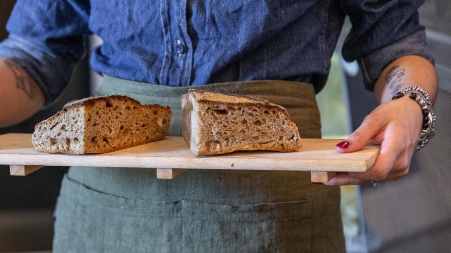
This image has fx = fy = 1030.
depth check: the point at (443, 5) beyond the light wood cutting board at (176, 159)?
(a) Yes
(b) No
a
So how far away from us is the silver chain bracelet at (425, 112) in this picture?
(a) 38 cm
(b) 66 cm
(c) 114 cm
c
Is the green linen apron at (200, 222) less than 200 cm out from the lens?
(a) No
(b) Yes
b
If I'm looking through this camera, how far away is the crusty bread loaf at (101, 125)?
(a) 200 cm
(b) 114 cm
b
Can you tell how far the shirt cuff at (37, 65) is from the camera?
(a) 662 cm
(b) 303 cm
(c) 1448 cm
(d) 138 cm
d
